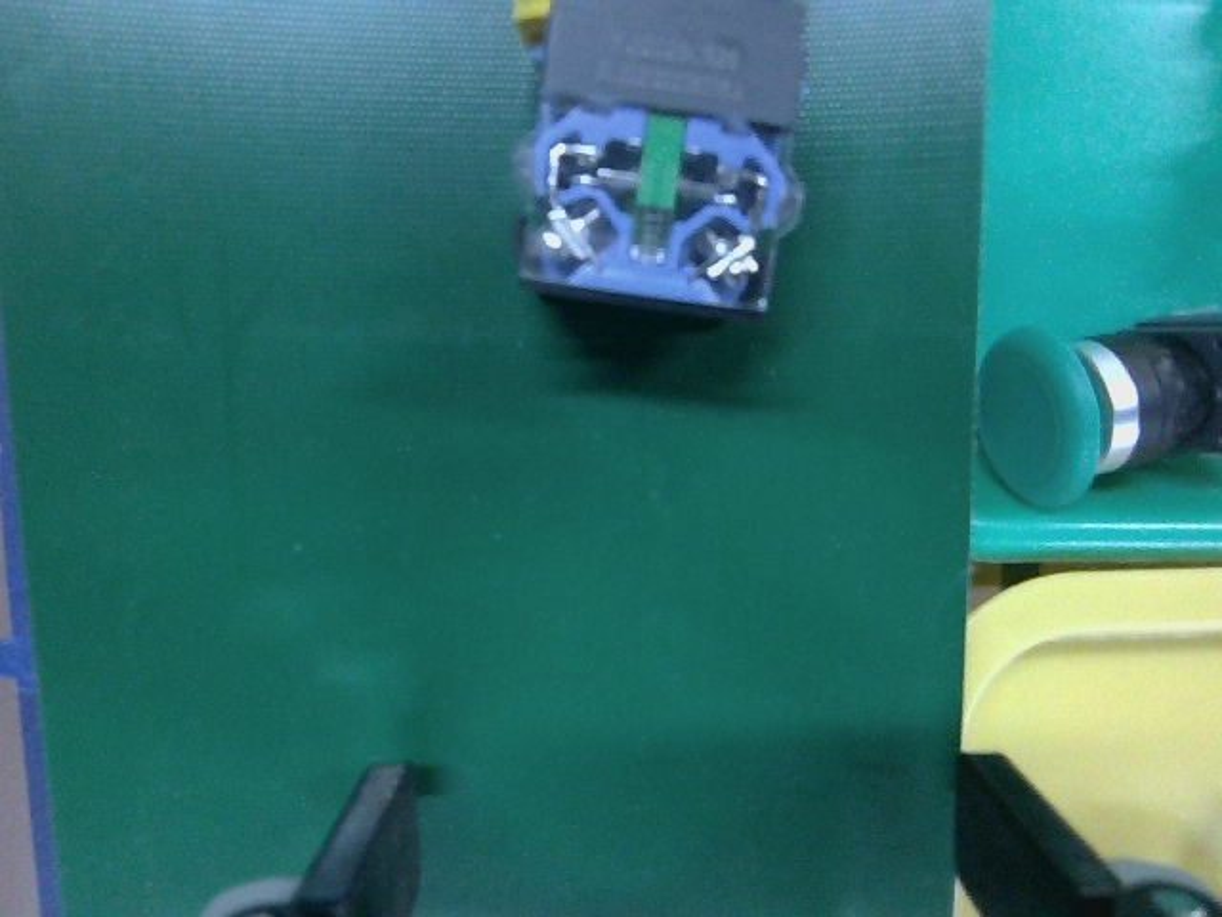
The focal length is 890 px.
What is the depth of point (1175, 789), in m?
0.23
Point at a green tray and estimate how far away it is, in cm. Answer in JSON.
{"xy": [1104, 94], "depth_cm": 20.6}
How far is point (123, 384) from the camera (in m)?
0.13
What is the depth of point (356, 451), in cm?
13.7
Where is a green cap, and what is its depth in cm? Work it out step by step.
Position in the image: (1041, 419)
Edge pixels: (1040, 329), (1040, 505)
Size in the image = 505 - 329 = 176 px
Real size ≈ 3.7 cm
Depth = focal length * real size / size in the image = 890 * 3.7 / 176 = 18.7 cm
